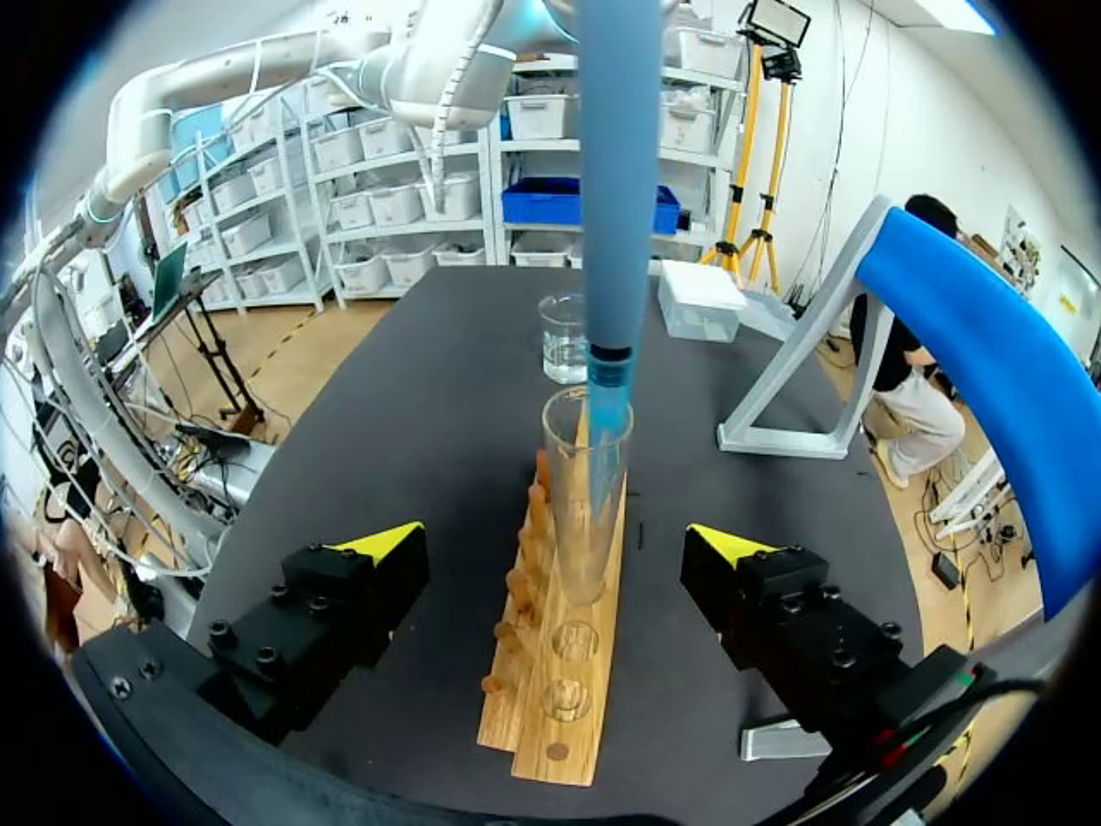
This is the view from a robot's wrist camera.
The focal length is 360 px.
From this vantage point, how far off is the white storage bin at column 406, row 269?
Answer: about 76.0in
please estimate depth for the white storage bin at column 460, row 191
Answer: about 61.5in
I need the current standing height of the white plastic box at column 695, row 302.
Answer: about 2.5in
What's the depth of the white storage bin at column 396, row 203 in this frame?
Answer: about 64.1in
